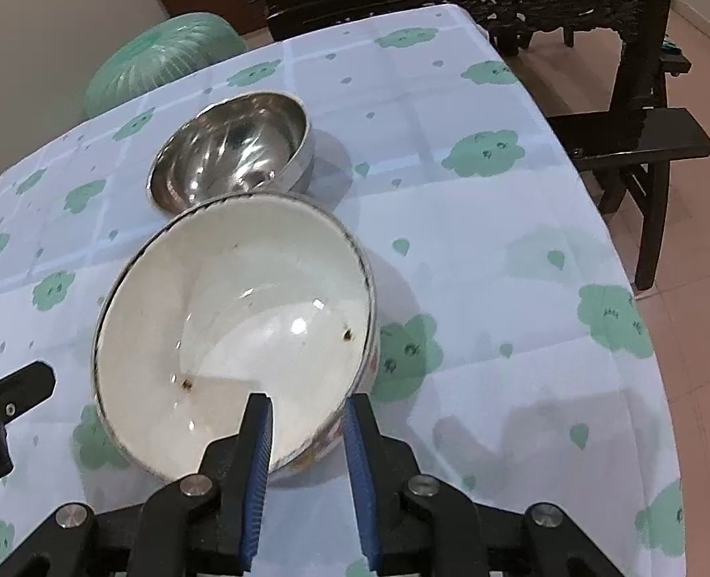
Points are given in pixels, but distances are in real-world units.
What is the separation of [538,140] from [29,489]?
48.9cm

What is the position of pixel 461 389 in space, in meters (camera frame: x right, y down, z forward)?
(0.057, 0.053, 0.211)

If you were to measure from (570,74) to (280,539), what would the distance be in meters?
1.910

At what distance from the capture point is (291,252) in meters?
0.255

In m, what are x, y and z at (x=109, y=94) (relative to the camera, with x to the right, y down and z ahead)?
(-0.687, -0.570, 0.936)

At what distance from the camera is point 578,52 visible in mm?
1508

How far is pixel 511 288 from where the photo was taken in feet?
0.757

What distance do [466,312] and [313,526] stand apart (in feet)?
0.474

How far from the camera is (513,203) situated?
0.258 meters

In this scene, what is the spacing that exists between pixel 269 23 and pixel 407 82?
1.493ft

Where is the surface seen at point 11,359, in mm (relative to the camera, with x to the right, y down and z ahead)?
(-330, 68, 294)

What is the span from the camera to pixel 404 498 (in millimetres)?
74

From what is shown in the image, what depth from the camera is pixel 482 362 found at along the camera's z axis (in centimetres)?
21.5

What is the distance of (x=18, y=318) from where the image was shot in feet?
1.043

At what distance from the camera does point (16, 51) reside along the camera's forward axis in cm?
78.3

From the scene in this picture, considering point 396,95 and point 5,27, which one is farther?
point 5,27

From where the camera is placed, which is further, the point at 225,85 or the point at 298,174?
the point at 225,85

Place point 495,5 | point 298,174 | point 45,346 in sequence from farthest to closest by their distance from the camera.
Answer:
point 495,5, point 45,346, point 298,174

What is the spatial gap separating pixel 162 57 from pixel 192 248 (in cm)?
100.7

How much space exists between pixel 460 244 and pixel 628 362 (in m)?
0.126

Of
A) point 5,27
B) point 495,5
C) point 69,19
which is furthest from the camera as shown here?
point 69,19

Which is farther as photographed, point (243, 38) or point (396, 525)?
point (243, 38)

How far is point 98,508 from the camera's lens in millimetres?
212
